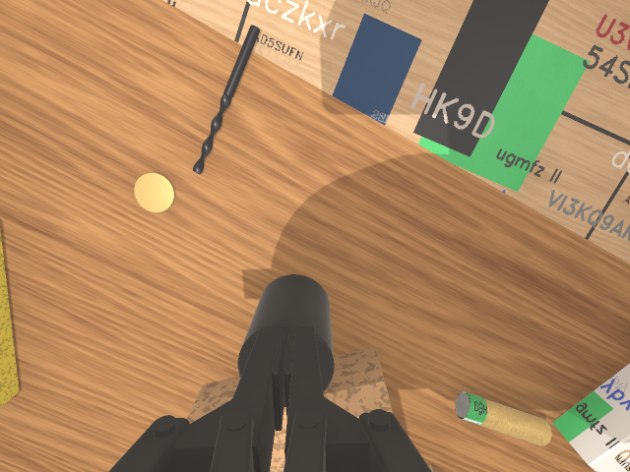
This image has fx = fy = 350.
In the real scene, the cylinder at (x=293, y=310) and the battery at (x=503, y=419) are separated by 13.8 centimeters, point to point.
When point (x=195, y=122) and the cylinder at (x=293, y=310) are compared by camera distance, the farther is point (x=195, y=122).
The coin at (x=155, y=192) has a depth from the camera of 17.0 centimeters.
The estimated distance from point (x=195, y=122) to the coin at (x=155, y=192) is 3.9 centimeters.
From the lens, point (x=533, y=106) is about 16.1 centimeters away.
Comparing how far the battery at (x=503, y=419) and point (x=134, y=39) are from the camera, the nearer is point (x=134, y=39).
Of point (x=573, y=388) and point (x=47, y=117), the one in front from the camera's view is point (x=47, y=117).
In this image, the depth of point (x=72, y=310) is roughly 18.8 centimeters.
